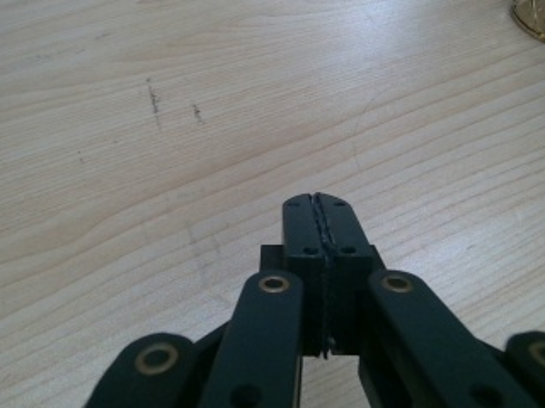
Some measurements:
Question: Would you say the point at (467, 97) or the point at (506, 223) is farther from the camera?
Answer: the point at (467, 97)

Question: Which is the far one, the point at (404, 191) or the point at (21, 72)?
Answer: the point at (21, 72)

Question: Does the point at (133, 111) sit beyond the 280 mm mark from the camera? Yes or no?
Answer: no

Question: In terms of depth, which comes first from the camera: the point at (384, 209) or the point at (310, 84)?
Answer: the point at (384, 209)

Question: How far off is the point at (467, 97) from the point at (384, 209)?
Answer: 82 mm

